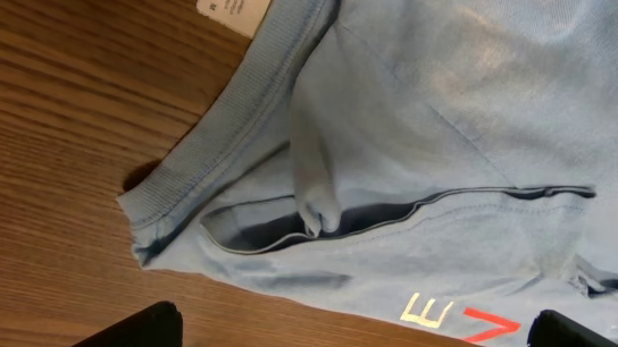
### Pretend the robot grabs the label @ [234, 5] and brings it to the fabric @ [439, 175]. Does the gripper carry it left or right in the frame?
Right

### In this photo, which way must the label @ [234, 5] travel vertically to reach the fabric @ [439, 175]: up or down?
Down

